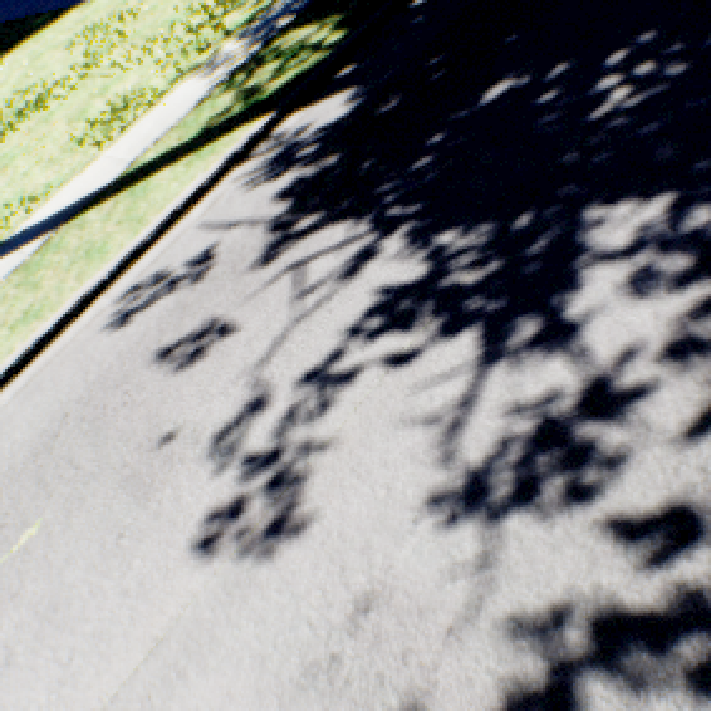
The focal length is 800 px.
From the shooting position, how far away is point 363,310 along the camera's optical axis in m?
6.06

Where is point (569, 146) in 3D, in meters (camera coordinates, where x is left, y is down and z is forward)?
(-1.68, -1.64, 6.09)

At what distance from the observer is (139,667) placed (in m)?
4.86

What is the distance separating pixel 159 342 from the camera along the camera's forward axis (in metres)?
7.34

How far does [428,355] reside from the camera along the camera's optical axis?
534 centimetres

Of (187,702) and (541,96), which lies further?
(541,96)

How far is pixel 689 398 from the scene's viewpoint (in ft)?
13.4

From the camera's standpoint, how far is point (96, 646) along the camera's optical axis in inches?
203

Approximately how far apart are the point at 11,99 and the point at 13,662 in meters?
15.2

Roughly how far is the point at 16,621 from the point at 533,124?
5386 millimetres

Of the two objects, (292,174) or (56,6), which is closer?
(292,174)

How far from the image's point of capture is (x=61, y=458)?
6.88 m

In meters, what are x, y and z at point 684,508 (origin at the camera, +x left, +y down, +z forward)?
(-1.56, 0.71, 3.71)

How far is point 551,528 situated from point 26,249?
28.0 ft

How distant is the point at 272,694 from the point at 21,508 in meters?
3.33

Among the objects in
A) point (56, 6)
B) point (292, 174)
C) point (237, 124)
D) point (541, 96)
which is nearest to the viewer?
point (541, 96)

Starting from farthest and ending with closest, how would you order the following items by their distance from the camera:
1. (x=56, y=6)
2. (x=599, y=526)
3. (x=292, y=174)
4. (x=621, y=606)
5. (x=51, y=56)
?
(x=56, y=6) > (x=51, y=56) > (x=292, y=174) > (x=599, y=526) > (x=621, y=606)

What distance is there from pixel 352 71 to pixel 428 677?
24.1 ft

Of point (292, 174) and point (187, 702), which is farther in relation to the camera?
point (292, 174)

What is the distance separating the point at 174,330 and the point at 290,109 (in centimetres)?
349

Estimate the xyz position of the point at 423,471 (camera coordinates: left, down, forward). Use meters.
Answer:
(-0.41, 0.66, 4.70)

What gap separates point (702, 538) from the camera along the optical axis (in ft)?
11.7

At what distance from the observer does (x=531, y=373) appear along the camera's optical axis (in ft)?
15.6
